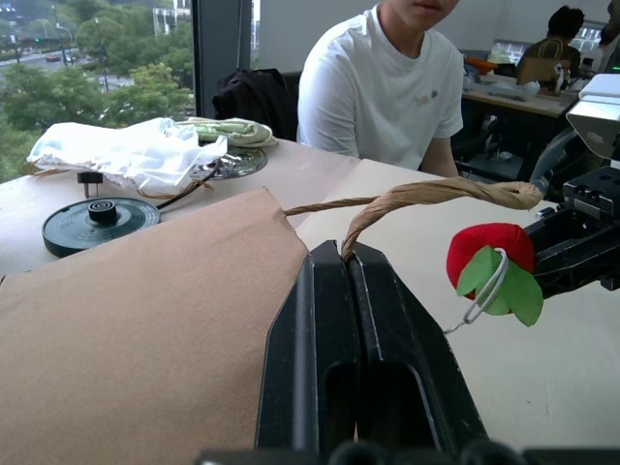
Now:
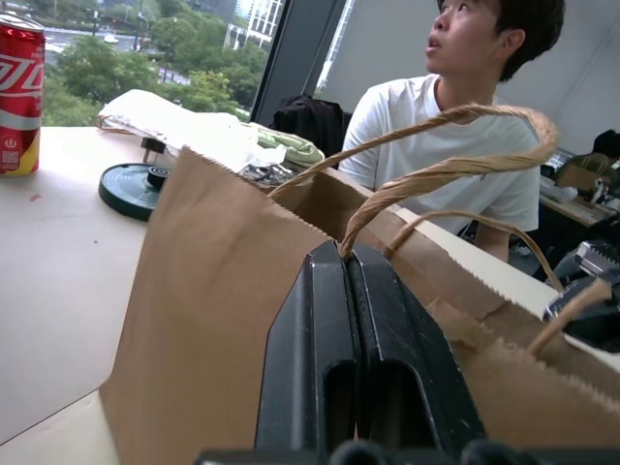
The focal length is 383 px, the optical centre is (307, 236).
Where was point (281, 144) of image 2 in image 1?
[222, 134]
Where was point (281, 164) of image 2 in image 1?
[228, 153]
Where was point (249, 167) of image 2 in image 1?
[196, 167]
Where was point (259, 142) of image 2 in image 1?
[200, 138]
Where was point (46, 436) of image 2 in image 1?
out of view
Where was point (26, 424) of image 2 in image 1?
out of view
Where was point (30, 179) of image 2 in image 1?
out of view
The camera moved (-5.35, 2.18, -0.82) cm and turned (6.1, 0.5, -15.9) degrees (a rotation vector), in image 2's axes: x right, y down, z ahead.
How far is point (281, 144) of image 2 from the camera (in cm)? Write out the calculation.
Match in image 1: (222, 134)
Lens distortion: small
Corrected for the turn = (222, 134) rotated by (-6.1, -0.5, 15.9) degrees = (246, 157)
Shift in x = 246 - 281 = -35 px
Pixels from centre = 246 - 307 = -61 px
Depth = (focal length * move right - pixels from centre * move ahead) / shift = (383 * (-5.35) - (-61) * (-0.82)) / (-35) = (-2049.05 - 50.02) / (-35) = -2099.07 / (-35) = 60.0 cm
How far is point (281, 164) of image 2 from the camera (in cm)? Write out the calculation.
Match in image 1: (228, 153)
Lens distortion: small
Corrected for the turn = (228, 153) rotated by (-6.1, -0.5, 15.9) degrees = (246, 176)
Shift in x = 246 - 281 = -35 px
Pixels from centre = 246 - 307 = -61 px
Depth = (focal length * move right - pixels from centre * move ahead) / shift = (383 * (-5.35) - (-61) * (-0.82)) / (-35) = (-2049.05 - 50.02) / (-35) = -2099.07 / (-35) = 60.0 cm
